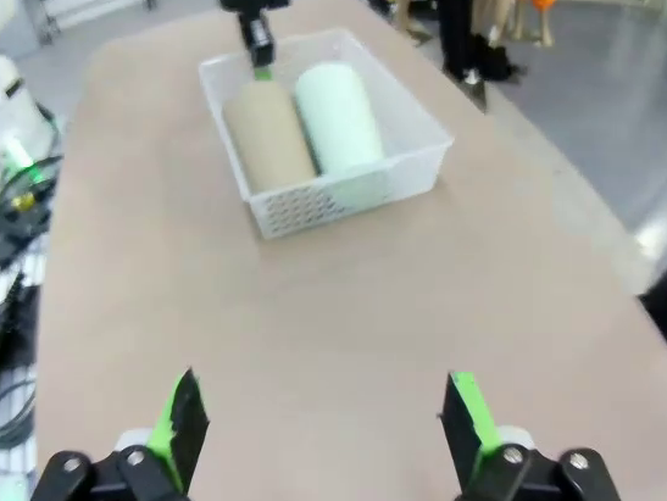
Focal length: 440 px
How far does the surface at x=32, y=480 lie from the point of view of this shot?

15.7 in.

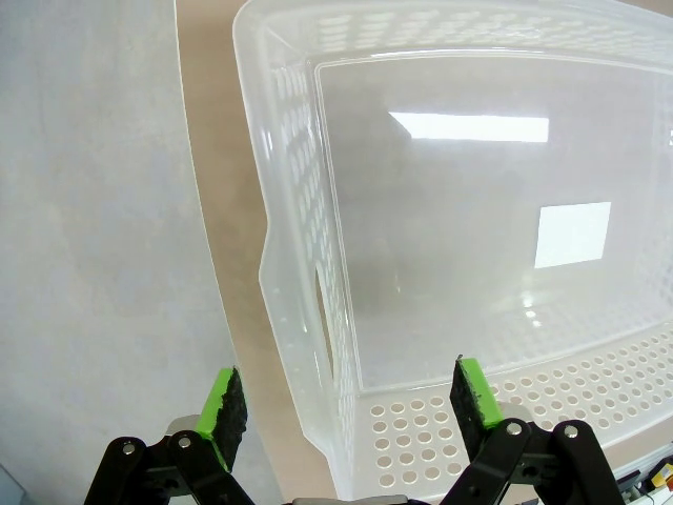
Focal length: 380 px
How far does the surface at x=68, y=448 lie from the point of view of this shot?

64.9 in.

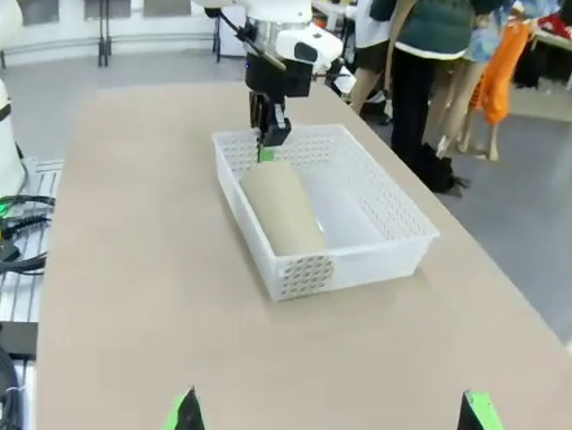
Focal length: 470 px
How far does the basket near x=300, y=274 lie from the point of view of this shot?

19.8 in.

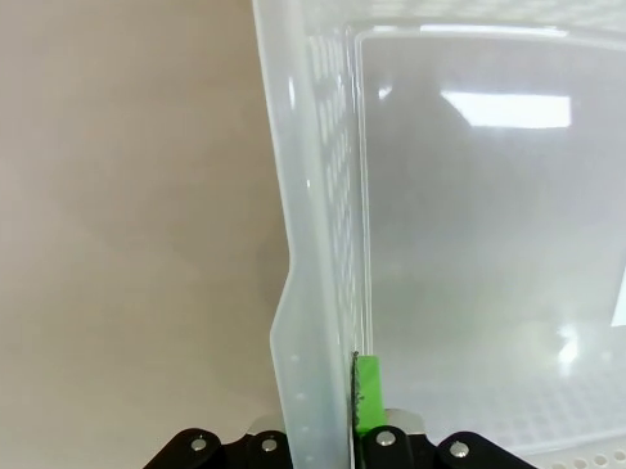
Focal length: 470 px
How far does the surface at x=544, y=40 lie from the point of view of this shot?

5.3 in.

